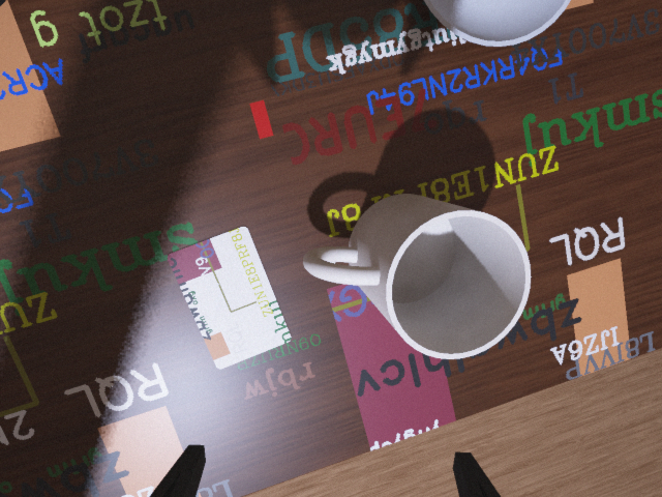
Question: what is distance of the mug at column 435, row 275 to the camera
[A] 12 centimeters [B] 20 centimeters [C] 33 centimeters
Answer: C

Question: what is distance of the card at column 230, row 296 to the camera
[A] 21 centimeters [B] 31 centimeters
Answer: B

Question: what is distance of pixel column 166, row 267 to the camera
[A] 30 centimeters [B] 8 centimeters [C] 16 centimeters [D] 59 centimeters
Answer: A

